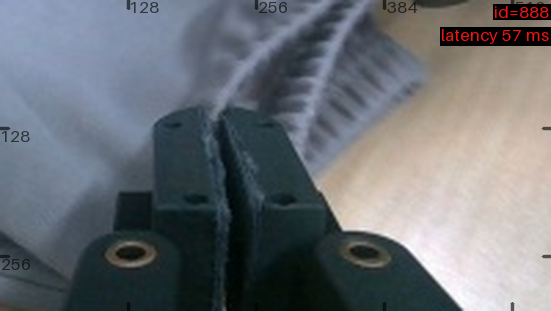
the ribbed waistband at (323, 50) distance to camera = 142 millimeters
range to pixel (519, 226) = 177 millimeters
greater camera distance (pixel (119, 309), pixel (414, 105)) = pixel (414, 105)
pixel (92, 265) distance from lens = 66 millimeters
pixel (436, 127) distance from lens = 186 millimeters
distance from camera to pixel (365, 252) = 76 millimeters
